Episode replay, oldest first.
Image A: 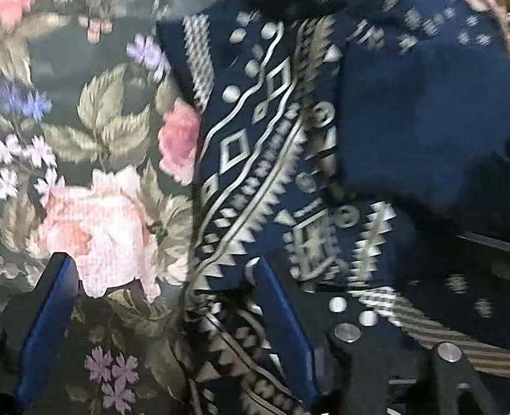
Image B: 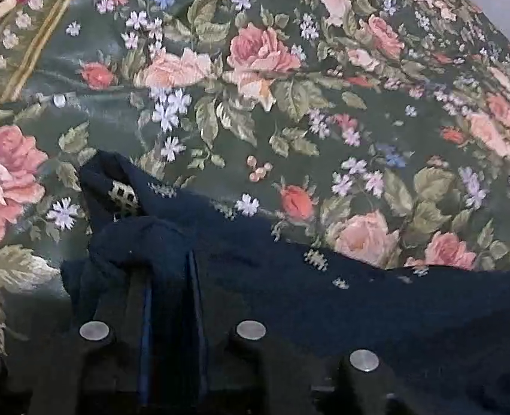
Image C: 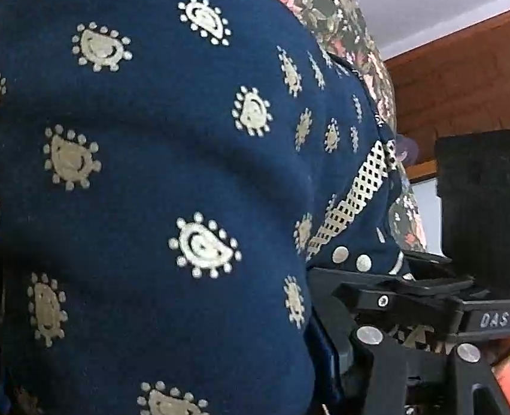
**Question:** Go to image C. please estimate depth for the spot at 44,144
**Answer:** 5.8 centimeters

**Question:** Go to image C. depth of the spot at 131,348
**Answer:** 5.7 centimeters

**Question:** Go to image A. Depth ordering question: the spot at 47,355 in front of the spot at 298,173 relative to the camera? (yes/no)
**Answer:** yes

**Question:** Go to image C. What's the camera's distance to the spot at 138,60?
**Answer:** 6.0 centimeters

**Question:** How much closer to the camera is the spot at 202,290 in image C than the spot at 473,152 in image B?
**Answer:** 17.6 centimeters

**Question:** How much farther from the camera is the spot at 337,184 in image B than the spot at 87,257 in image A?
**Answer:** 6.3 centimeters

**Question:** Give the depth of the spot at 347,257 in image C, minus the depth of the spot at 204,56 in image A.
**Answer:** -3.9 centimeters

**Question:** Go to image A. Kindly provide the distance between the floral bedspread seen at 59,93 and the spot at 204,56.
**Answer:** 8.1 centimeters

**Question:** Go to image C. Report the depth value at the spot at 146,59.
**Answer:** 6.1 centimeters

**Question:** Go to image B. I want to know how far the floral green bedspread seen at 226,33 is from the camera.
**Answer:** 25.7 centimeters

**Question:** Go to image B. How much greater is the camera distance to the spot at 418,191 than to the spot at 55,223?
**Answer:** 5.8 centimeters

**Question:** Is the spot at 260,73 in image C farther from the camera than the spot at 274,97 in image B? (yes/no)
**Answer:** no

